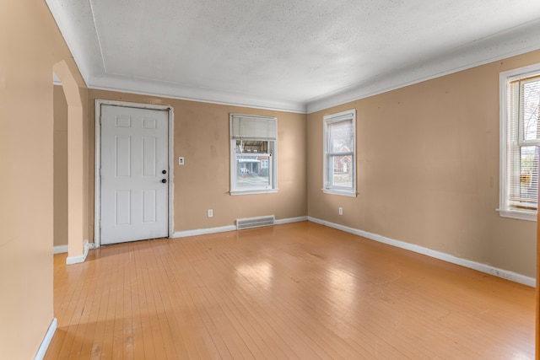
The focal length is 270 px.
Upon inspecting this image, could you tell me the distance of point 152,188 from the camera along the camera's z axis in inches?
173

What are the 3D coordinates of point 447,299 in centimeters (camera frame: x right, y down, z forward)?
(163, 110, 245)

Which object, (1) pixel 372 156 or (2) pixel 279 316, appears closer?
(2) pixel 279 316

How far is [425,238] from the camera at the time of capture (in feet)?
12.0

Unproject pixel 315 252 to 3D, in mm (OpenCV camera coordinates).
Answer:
(657, 1036, 3812)

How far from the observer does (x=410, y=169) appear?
12.6ft

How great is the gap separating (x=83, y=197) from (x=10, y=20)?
8.95 feet

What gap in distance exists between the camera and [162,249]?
3934 mm

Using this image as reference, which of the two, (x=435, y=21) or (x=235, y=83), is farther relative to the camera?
(x=235, y=83)

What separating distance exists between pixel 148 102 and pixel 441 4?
13.2 ft

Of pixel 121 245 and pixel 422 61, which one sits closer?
pixel 422 61

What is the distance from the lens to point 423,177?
12.1 ft

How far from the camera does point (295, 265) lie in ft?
10.9

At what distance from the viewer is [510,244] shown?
9.35 ft

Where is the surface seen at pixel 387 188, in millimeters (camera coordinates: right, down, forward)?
(1843, 132, 4180)

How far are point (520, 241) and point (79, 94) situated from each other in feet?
17.0

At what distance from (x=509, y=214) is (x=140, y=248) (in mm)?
4692

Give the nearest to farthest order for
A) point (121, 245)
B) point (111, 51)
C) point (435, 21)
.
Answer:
point (435, 21) < point (111, 51) < point (121, 245)

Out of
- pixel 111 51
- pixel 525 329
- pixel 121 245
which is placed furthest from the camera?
pixel 121 245

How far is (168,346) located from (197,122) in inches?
143

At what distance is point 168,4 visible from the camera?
224 cm

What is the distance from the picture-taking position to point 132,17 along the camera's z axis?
243cm

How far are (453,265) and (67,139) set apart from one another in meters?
5.19
